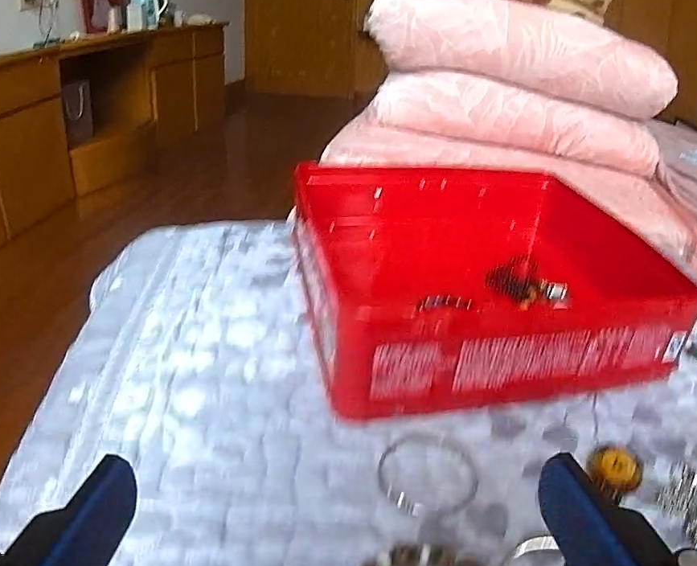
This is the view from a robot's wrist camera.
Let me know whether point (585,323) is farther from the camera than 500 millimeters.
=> No.
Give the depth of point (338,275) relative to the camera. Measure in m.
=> 0.383 meters.
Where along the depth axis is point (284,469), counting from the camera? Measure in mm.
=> 222 millimeters.
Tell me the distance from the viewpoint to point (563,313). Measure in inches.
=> 9.3 inches.
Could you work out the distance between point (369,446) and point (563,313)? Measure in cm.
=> 12.0 centimeters.
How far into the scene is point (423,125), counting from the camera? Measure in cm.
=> 96.9 centimeters.
